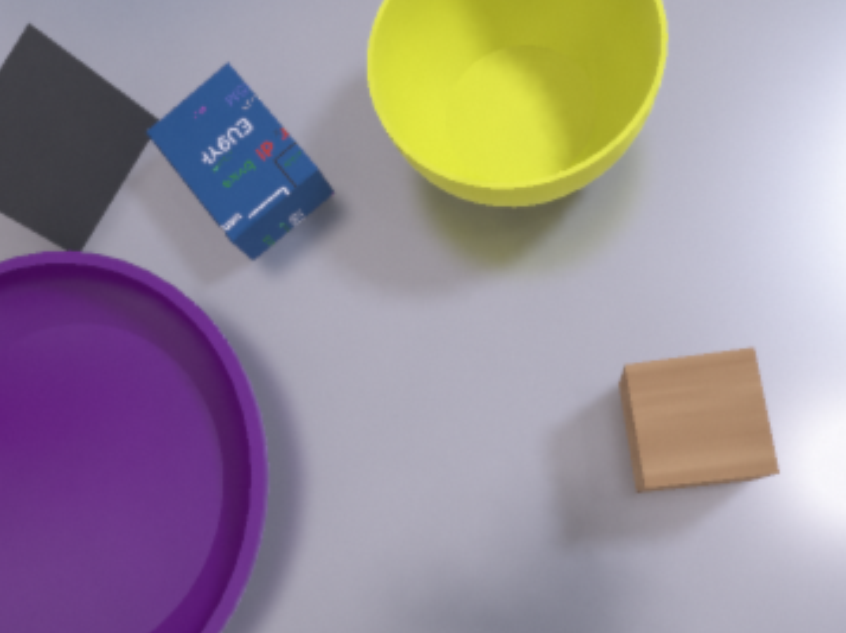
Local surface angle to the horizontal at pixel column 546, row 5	57°
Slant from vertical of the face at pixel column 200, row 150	90°
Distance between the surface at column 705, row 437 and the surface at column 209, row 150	18.4 centimetres
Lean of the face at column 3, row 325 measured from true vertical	61°
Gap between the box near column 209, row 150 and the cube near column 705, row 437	11.8 centimetres
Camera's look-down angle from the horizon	74°
